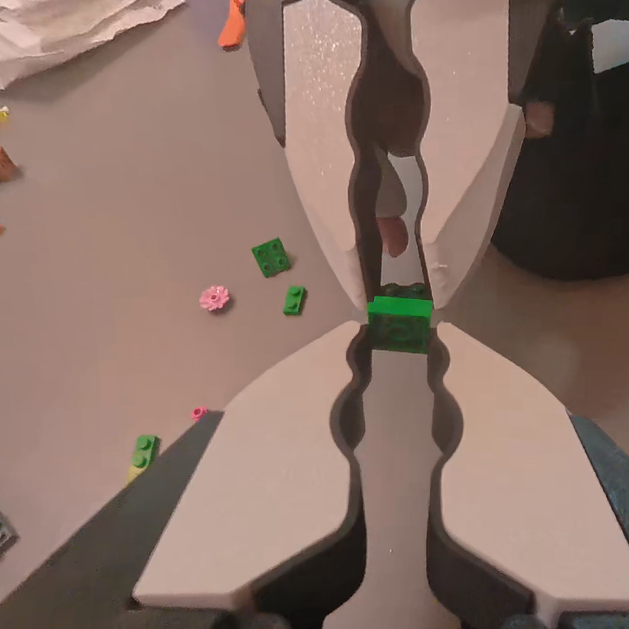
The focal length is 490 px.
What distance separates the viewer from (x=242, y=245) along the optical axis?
0.966ft

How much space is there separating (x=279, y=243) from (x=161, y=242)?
81 millimetres

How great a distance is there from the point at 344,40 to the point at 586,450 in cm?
12.9

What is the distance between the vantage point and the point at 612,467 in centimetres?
7.3

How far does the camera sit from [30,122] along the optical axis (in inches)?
17.23

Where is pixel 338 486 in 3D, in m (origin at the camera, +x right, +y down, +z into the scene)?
(0.005, 0.028, 0.076)

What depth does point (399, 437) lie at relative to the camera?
7.76 inches

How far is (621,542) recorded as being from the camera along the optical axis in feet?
0.197

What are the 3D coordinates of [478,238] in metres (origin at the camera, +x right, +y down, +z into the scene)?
(0.046, -0.020, 0.132)

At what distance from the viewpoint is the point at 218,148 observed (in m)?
0.358

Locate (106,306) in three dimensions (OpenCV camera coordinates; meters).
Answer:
(-0.107, -0.001, 0.292)

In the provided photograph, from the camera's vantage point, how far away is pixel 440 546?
6.5 centimetres

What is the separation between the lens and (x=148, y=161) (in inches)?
14.49

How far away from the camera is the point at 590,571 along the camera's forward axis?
2.26 inches
